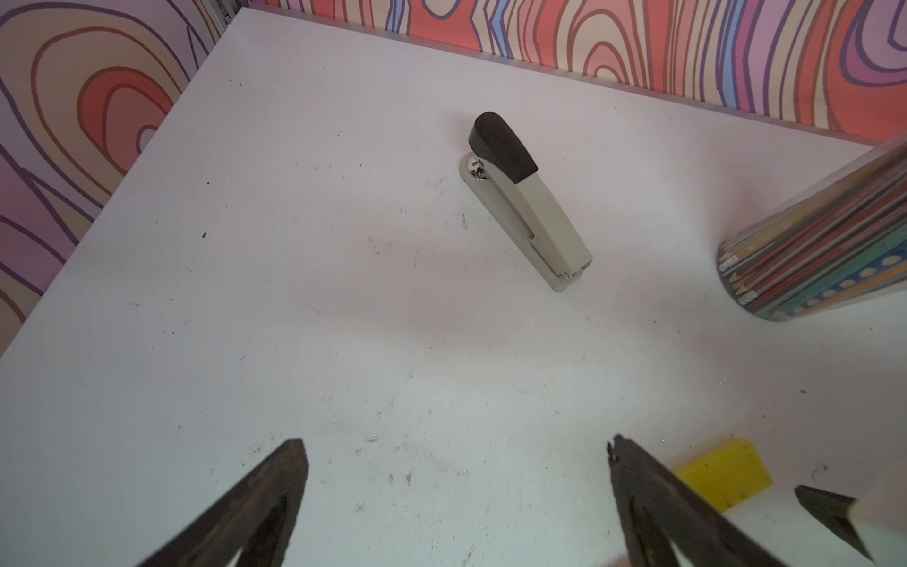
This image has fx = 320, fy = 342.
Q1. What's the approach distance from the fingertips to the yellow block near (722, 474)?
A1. Roughly 3.1 inches.

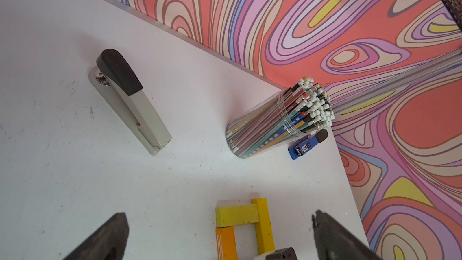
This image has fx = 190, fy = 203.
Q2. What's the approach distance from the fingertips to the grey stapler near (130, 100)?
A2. Roughly 7.0 inches.

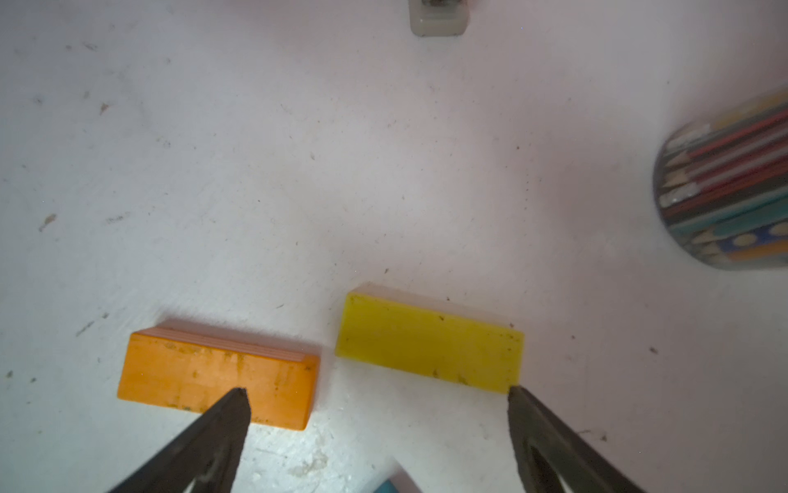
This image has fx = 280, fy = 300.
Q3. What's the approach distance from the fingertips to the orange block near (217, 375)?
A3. Roughly 1.0 inches.

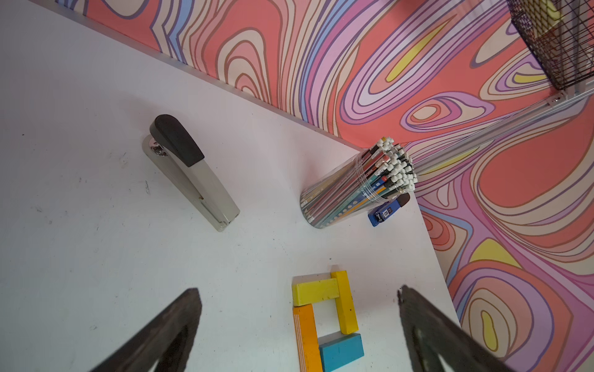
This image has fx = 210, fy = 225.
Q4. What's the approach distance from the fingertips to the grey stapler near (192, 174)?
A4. Roughly 6.5 inches.

